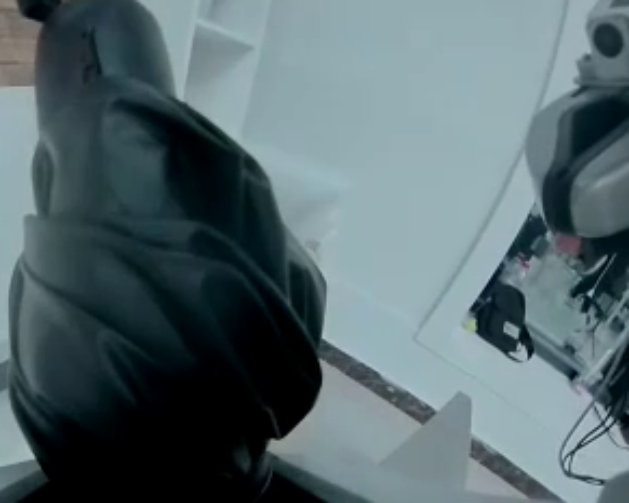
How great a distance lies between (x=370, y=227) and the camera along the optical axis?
1.233m

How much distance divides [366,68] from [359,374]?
1.125 metres

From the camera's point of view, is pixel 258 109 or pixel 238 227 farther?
pixel 258 109

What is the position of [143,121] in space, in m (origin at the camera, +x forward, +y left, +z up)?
(0.069, 0.037, 0.032)

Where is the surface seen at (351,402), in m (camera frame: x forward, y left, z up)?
(1.283, -0.174, -0.586)

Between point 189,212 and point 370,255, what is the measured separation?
121.3 centimetres

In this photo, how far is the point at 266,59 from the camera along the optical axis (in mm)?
1106

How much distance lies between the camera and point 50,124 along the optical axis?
0.213ft

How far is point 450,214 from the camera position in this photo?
45.94 inches

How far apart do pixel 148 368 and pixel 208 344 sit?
0.015m

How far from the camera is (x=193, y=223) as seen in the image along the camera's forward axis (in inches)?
2.84

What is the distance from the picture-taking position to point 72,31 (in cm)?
6.9

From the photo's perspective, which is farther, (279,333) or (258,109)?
(258,109)

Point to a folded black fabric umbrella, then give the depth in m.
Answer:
(156,275), 0.064 m

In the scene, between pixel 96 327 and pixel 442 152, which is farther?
pixel 442 152

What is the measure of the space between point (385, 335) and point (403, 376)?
19.3cm

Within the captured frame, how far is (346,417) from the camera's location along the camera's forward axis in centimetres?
121.4

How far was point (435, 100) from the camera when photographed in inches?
42.29
